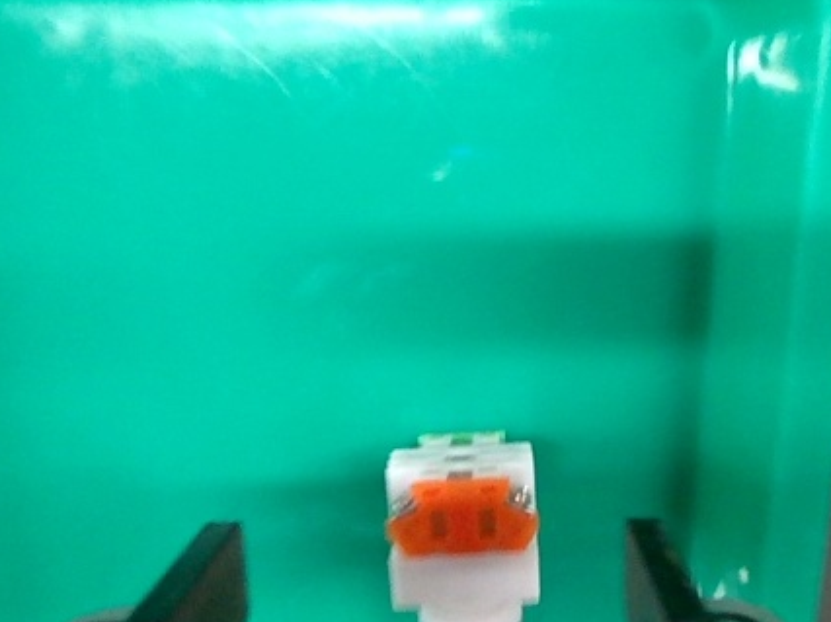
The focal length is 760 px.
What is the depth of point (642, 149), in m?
0.19
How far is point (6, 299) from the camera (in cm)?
19.8
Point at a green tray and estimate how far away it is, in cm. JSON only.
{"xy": [279, 158], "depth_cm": 19.0}
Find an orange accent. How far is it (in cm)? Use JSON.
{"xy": [463, 517], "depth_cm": 18.1}
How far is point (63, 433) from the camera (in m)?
0.21
